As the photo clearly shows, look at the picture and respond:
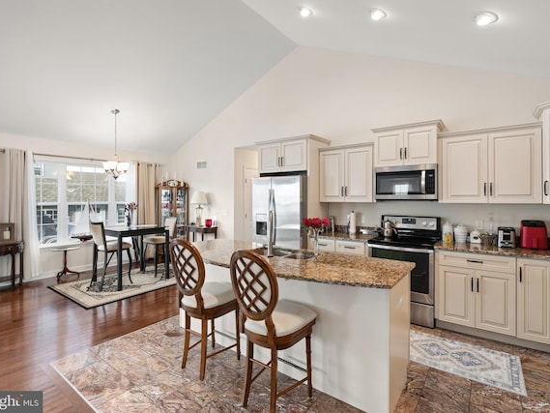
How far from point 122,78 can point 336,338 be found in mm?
4451

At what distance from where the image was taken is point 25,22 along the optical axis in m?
3.27

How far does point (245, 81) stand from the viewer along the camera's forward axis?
539 centimetres

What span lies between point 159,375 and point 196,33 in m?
3.96

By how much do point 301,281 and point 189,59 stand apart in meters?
3.72

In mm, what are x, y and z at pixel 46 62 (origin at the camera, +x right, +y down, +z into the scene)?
(-2829, -1790, 3829)

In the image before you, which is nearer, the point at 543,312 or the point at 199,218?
the point at 543,312

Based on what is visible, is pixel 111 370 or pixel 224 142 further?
pixel 224 142

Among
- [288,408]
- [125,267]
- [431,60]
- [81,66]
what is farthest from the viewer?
[125,267]

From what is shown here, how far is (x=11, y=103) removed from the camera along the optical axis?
173 inches

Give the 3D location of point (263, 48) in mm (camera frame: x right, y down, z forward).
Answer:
(-175, -2448, 4669)

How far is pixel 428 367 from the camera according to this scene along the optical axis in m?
2.57

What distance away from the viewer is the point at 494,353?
2.78 meters

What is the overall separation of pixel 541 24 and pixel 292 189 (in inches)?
118

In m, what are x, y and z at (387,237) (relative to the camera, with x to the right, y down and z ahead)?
(1.48, 0.41, 3.92)

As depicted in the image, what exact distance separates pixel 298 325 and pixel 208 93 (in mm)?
4593

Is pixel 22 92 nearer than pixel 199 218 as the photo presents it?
Yes

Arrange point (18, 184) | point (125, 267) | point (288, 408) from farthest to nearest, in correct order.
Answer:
point (125, 267)
point (18, 184)
point (288, 408)

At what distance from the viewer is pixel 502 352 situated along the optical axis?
110 inches

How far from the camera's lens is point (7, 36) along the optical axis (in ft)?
11.0

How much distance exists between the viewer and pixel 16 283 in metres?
5.10

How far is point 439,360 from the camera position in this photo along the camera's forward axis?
2678mm

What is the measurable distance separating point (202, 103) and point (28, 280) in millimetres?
4295
